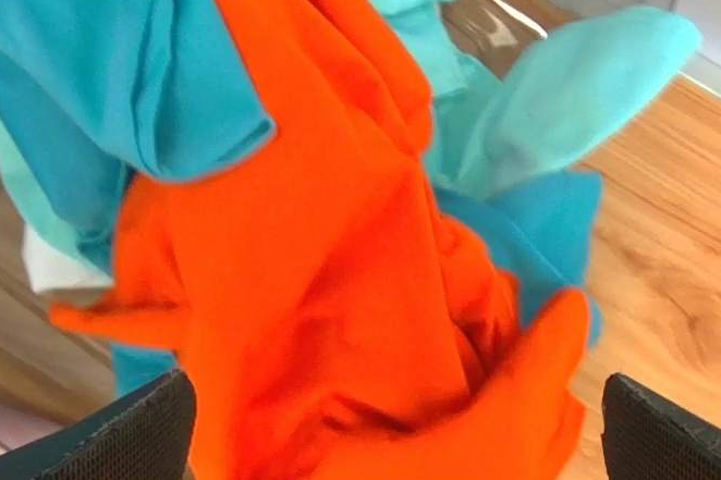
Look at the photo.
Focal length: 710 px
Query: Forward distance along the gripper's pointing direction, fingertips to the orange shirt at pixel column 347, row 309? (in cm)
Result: ~9.3 cm.
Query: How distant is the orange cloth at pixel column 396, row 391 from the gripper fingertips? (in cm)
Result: ~12.9 cm.
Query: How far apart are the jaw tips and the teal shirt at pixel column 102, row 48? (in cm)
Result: ~18.3 cm.
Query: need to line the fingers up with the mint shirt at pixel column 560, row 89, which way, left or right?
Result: Right.
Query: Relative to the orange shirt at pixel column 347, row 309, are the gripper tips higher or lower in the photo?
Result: Lower.
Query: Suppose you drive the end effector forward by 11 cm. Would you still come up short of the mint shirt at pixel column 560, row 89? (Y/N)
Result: Y.
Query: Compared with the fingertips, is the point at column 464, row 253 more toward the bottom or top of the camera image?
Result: Top.
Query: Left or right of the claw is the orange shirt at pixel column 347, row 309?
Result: Left.
